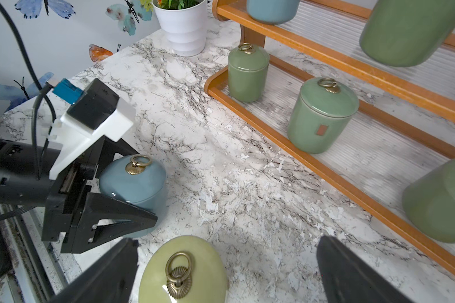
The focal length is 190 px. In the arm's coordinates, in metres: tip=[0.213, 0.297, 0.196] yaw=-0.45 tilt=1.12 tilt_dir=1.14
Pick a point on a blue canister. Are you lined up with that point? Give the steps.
Blue canister: at (136, 183)
Spot straight below the gripper: (227, 272)
Gap right in the picture ≈ -0.101 m
Gap up in the picture ≈ 0.077 m
Picture right, in the arm's axes = (cos(yaw), sin(yaw)) = (cos(-0.45), sin(-0.45)) = (0.900, -0.435)
Picture up, in the arm's axes = (-sin(yaw), cos(yaw)) = (0.435, 0.900)
Move = gap right · picture right + gap up · picture up = -0.101 · (0.900, -0.435) + 0.077 · (0.435, 0.900) = (-0.057, 0.113) m
New position = tip + move = (0.213, 0.297) + (-0.057, 0.113) = (0.156, 0.410) m
Length of the move = √((-0.057)² + 0.113²) = 0.127 m
Lined up (within 0.02 m)? 0.127 ≥ 0.02, so no
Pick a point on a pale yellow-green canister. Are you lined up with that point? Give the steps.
Pale yellow-green canister: at (181, 276)
Spot straight below the gripper: (227, 272)
Gap right in the picture ≈ -0.039 m
Gap up in the picture ≈ -0.003 m
Picture right, in the arm's axes = (cos(yaw), sin(yaw)) = (cos(-0.45), sin(-0.45)) = (0.900, -0.435)
Picture up, in the arm's axes = (-sin(yaw), cos(yaw)) = (0.435, 0.900)
Move = gap right · picture right + gap up · picture up = -0.039 · (0.900, -0.435) + (-0.003) · (0.435, 0.900) = (-0.036, 0.014) m
New position = tip + move = (0.213, 0.297) + (-0.036, 0.014) = (0.177, 0.311) m
Length of the move = √((-0.036)² + 0.014²) = 0.039 m
Lined up (within 0.02 m)? 0.039 ≥ 0.02, so no
